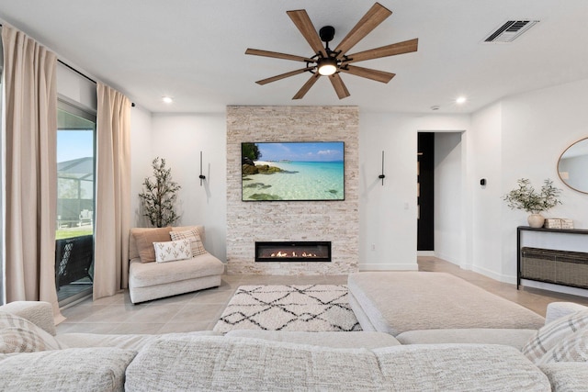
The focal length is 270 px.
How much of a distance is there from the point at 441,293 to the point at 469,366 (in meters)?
1.62

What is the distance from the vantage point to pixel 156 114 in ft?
15.3

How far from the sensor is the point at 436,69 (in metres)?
3.06

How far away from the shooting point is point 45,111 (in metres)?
2.50

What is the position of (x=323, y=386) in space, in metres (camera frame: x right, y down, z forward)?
(0.06, 0.40, 0.56)

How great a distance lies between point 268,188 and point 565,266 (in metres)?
3.97

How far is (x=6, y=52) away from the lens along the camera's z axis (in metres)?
2.21

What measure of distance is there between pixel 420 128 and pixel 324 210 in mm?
2238

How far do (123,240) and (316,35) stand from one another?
3466 mm

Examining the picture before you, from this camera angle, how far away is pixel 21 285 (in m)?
2.25

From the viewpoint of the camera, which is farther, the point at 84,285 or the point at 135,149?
the point at 135,149

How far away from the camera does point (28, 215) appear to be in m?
2.34

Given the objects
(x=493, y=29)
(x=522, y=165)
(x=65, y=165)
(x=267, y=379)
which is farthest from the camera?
(x=522, y=165)

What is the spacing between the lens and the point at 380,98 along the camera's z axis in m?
4.01

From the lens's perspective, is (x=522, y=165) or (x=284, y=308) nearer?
(x=284, y=308)

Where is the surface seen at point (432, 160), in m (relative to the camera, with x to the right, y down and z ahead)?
(2.96, -0.77, 5.79)

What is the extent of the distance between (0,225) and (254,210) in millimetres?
2769

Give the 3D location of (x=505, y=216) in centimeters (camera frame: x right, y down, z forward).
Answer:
(311, 30, 397)

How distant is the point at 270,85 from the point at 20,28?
2.37 m

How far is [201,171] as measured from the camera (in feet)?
15.2

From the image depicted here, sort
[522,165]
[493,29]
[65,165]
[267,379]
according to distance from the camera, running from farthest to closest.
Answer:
[522,165] > [65,165] > [493,29] > [267,379]

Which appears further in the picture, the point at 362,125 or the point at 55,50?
the point at 362,125

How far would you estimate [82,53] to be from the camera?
108 inches
